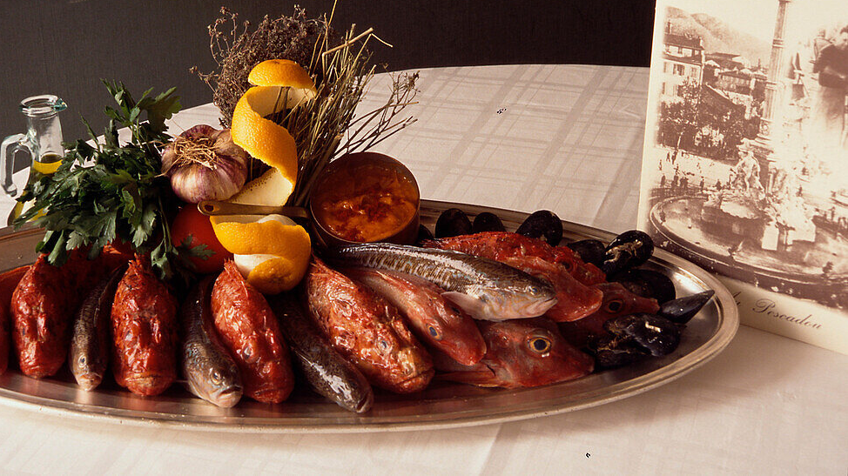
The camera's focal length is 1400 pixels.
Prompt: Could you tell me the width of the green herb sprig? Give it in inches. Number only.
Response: 4.7

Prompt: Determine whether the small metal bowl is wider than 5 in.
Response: Nope.

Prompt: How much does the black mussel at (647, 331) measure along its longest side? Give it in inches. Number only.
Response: 2.1

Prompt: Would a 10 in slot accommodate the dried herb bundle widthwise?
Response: Yep.

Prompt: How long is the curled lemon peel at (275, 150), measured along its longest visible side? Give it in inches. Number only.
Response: 6.7

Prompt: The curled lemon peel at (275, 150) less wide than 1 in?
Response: Nope.

